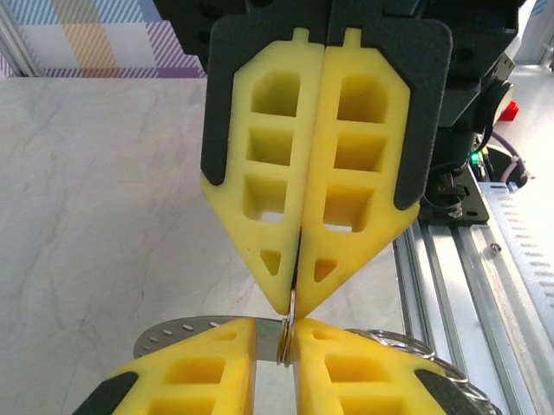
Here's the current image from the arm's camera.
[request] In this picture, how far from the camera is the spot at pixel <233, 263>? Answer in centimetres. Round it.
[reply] About 34 cm.
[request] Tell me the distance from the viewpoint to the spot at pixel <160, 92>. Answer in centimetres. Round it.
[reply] About 60 cm.
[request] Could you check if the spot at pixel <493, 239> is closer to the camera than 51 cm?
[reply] Yes.
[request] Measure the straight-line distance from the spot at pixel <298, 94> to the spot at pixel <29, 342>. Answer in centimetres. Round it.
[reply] About 33 cm.
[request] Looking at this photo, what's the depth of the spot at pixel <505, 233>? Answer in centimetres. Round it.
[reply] About 35 cm.
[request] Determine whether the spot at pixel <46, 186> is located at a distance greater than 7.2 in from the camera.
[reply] Yes.
